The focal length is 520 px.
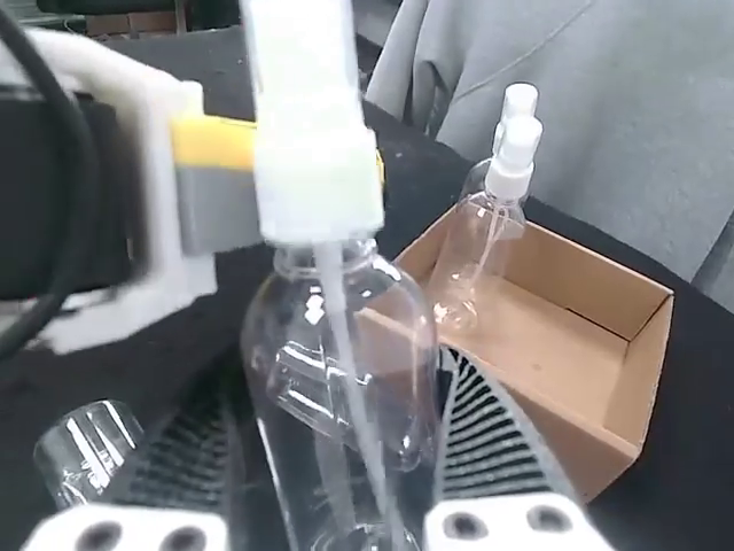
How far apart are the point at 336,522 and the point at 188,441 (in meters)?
0.04

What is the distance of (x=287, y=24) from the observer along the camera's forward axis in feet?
0.26

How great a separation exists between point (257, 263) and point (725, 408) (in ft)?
1.02

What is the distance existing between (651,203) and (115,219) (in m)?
0.69

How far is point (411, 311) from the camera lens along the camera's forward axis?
10.3cm

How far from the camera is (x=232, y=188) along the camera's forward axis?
96 mm

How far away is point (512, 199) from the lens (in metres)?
0.29

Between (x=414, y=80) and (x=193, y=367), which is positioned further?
(x=414, y=80)

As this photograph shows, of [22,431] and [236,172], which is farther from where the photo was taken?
[22,431]

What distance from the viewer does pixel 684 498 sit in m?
0.28

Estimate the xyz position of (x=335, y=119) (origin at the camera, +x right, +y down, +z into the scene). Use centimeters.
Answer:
(-0.4, -2.4, 8.3)

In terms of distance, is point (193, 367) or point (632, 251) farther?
point (632, 251)

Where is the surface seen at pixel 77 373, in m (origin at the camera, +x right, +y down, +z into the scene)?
(-0.147, 0.054, 0.271)

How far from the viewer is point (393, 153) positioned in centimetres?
47.9

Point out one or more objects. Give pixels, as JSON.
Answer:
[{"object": "clear bottle", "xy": [345, 344]}]

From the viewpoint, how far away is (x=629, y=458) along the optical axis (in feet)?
0.79

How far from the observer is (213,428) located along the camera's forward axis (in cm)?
9.5

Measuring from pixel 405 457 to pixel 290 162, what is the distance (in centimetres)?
6.6
